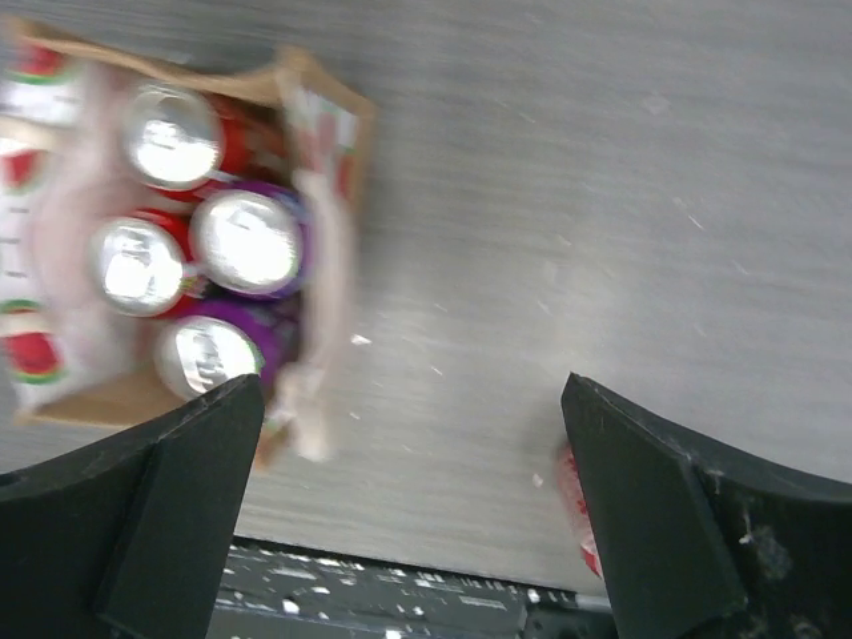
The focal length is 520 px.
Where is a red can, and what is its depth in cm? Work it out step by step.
Position in the image: (188, 140)
Endpoints: (122, 132), (284, 165)
Size in pixels = √((284 − 122)² + (165 − 132)²) = 165 px
True size ≈ 9.3 cm
Depth = focal length × true size / size in pixels = 520 × 9.3 / 165 = 29.3 cm
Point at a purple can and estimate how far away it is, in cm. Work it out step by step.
Position in the image: (249, 229)
Endpoints: (191, 240), (308, 240)
Size in pixels = 308 − 191 = 117 px
True size ≈ 6.6 cm
Depth = focal length × true size / size in pixels = 520 × 6.6 / 117 = 29.3 cm
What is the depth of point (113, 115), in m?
0.286
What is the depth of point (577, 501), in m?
0.361
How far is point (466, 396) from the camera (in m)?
0.415
